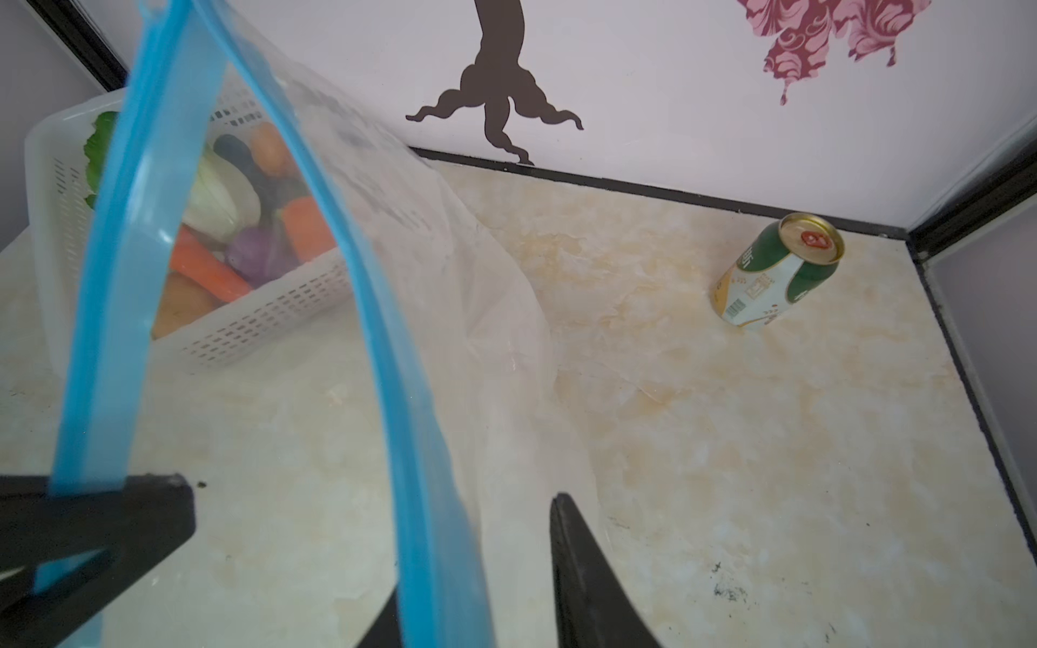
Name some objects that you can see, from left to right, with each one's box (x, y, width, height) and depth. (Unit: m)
- green bok choy: [83, 111, 177, 133], 0.380 m
- purple onion: [225, 227, 74, 60], 0.361 m
- green beverage can: [711, 213, 133, 115], 0.316 m

